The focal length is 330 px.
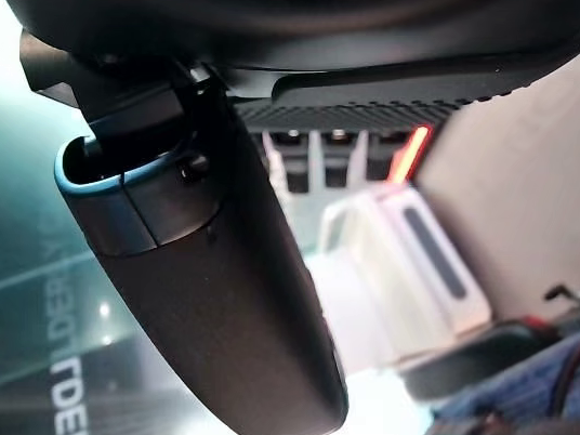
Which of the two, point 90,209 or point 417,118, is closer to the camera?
point 90,209

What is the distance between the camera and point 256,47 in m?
0.055

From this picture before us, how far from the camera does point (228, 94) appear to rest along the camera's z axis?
0.067m

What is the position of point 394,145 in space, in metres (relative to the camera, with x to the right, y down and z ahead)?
(0.039, -0.027, 0.123)

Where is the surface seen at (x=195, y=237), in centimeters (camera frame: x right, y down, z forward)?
(-1.7, 0.4, 6.0)

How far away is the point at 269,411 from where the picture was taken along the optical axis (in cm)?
7.6

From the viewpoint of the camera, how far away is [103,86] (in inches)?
2.24

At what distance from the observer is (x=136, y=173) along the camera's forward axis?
56 millimetres

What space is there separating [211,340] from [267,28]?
0.058 meters

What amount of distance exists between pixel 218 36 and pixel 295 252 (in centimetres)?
4.4

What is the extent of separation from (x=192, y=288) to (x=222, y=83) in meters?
0.040

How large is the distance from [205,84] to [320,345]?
0.203 feet

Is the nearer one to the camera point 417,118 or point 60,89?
point 60,89

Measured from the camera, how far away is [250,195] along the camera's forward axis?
0.064 metres

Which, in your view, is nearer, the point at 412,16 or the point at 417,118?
the point at 412,16

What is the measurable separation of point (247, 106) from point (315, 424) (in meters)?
0.079

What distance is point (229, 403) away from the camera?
0.242 feet

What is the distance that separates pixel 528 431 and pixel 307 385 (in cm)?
7.3

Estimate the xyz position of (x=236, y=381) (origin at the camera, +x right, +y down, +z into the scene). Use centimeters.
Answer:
(-1.2, 3.7, 7.1)

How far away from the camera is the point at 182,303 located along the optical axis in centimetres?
6.4

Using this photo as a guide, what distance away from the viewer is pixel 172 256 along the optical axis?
0.199 ft
